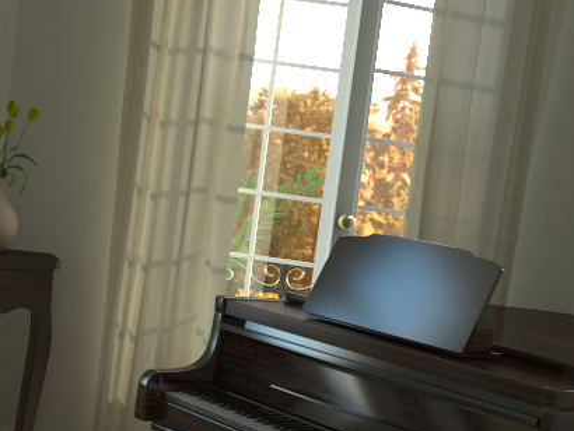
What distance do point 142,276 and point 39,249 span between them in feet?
1.82

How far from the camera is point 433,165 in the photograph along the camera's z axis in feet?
16.1

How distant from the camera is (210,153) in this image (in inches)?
203

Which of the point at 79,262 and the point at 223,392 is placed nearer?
the point at 223,392

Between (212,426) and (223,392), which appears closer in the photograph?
(212,426)

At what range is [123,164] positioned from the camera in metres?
5.19

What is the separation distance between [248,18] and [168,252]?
1.00 m

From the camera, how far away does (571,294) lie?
16.7 feet

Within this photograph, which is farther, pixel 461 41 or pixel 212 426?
pixel 461 41

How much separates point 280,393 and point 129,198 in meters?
1.71

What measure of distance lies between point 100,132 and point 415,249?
217cm

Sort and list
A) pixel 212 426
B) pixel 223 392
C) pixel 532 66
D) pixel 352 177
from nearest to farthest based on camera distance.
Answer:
1. pixel 212 426
2. pixel 223 392
3. pixel 532 66
4. pixel 352 177

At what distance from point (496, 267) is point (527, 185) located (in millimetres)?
1850

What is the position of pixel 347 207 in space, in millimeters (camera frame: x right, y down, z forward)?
(257, -32, 5217)

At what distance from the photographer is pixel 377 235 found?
12.3ft

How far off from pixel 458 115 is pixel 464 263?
5.34ft

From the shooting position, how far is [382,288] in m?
3.61

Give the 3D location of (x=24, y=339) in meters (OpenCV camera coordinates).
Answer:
(-1.12, 0.53, 5.44)

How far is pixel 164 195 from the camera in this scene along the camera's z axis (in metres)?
5.14

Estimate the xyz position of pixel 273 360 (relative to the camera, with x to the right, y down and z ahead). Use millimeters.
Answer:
(-40, 447, 3833)

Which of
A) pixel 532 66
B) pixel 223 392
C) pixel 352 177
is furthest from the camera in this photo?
pixel 352 177

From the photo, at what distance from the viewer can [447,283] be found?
3.43 meters

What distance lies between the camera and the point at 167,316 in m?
5.17
